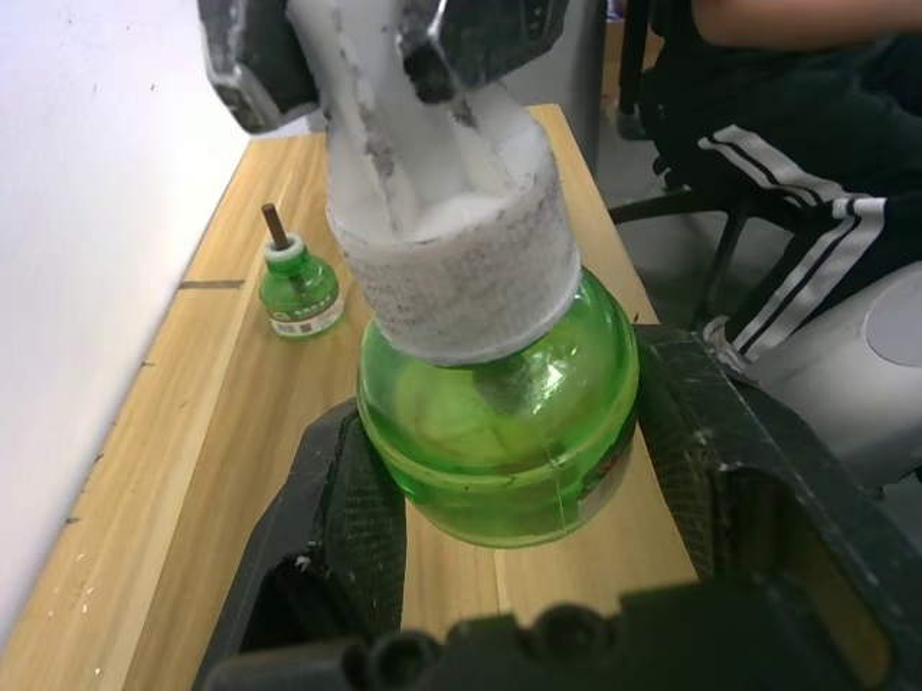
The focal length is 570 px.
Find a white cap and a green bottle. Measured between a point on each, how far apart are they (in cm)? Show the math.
White cap: at (447, 212), depth ≈ 5.8 cm
Green bottle: at (507, 449), depth ≈ 7.4 cm
Difference across the image ≈ 2.8 cm
Depth difference = 7.4 − 5.8 = 1.6 cm
Distance = √(difference across the image² + depth difference²) = √(2.8² + 1.6²) = 3.2 cm
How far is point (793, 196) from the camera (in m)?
0.853
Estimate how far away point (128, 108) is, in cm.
33.9
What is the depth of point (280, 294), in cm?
30.7
